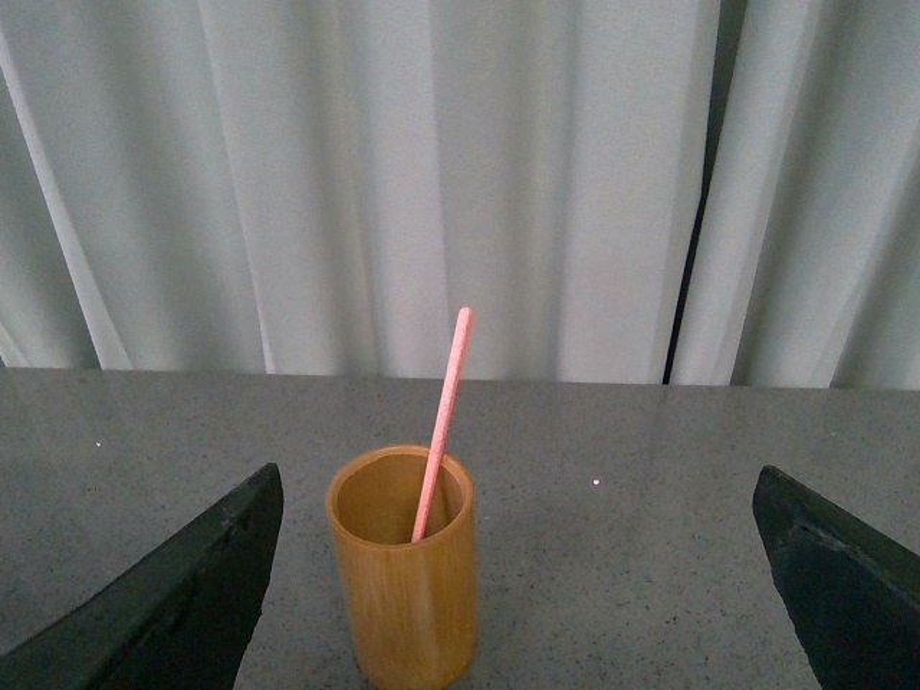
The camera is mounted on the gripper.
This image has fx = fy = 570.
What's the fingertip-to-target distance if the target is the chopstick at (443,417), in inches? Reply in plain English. Straight-line range from the fingertips to the chopstick at (443,417): 9.2 inches.
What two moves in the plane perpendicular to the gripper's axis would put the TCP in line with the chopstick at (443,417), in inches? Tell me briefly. Move the gripper 0.7 inches left and 5.1 inches down.
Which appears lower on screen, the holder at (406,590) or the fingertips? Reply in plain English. In the photo, the holder at (406,590) appears lower than the fingertips.
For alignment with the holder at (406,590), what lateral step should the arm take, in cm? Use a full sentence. Laterally, the holder at (406,590) lies away from the gripper tips by 3.6 centimetres left.
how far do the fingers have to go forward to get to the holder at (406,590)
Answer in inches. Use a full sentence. The along-axis distance from the fingertips to the holder at (406,590) works out to 4.6 inches.
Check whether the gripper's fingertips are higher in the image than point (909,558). Yes.
